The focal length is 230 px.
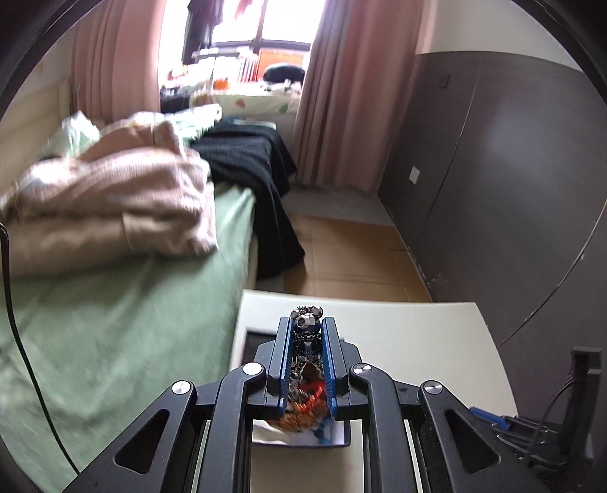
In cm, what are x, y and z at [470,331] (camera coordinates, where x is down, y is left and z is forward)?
(12.1, -29.3, 32.5)

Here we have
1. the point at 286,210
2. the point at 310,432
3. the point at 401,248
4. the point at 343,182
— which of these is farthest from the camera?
the point at 343,182

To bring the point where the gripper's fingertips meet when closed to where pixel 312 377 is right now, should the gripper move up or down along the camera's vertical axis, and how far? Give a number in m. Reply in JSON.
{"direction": "down", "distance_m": 0.078}

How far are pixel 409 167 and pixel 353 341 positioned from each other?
1.28 metres

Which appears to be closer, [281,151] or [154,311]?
[154,311]

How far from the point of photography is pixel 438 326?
33.1cm

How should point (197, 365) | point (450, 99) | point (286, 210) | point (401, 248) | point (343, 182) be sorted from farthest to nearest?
point (343, 182) → point (286, 210) → point (401, 248) → point (450, 99) → point (197, 365)

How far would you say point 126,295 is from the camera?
272 millimetres

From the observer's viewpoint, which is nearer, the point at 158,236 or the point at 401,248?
the point at 158,236

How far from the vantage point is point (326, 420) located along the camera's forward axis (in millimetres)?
201

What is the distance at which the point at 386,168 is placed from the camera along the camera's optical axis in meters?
1.52

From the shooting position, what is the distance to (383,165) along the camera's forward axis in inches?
59.52

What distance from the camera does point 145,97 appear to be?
1002 mm

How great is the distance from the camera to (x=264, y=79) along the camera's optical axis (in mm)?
1337

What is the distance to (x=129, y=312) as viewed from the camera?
258 mm

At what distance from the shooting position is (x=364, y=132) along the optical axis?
1.32m

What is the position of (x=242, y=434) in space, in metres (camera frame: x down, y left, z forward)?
(0.048, 0.017, 0.050)

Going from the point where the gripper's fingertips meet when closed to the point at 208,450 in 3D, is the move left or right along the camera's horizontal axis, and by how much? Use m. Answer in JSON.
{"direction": "left", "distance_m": 0.025}

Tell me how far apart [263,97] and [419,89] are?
1.00 meters

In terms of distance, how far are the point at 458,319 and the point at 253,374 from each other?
400 millimetres

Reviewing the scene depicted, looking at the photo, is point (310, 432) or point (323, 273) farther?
point (323, 273)

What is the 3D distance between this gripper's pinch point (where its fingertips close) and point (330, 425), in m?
0.15

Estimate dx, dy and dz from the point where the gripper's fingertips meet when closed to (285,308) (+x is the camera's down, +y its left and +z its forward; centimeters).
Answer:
(2.8, 2.8, 19.1)

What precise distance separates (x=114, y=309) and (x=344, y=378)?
34.6cm

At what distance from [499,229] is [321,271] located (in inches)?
29.79

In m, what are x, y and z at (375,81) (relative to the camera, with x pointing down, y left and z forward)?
(-1.125, -0.435, 1.072)

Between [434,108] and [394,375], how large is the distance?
1312 mm
